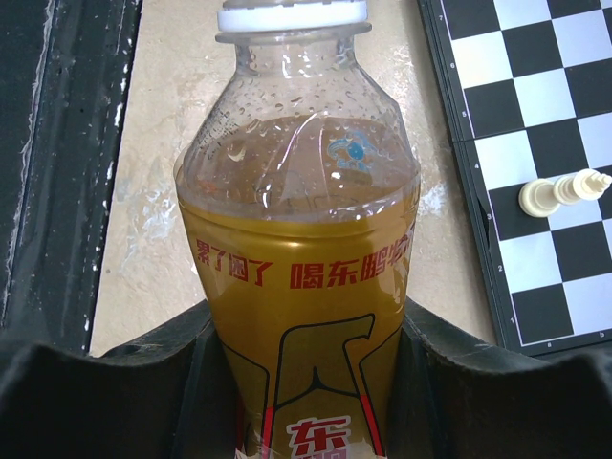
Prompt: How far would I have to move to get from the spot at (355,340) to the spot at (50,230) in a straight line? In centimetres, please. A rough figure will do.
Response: 28

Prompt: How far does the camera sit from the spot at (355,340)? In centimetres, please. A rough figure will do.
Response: 8

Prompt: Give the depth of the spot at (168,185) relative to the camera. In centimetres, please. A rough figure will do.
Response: 28

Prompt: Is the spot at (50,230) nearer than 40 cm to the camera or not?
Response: yes

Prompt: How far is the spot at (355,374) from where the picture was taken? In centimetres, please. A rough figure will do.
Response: 8

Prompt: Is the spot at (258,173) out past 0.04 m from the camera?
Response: yes

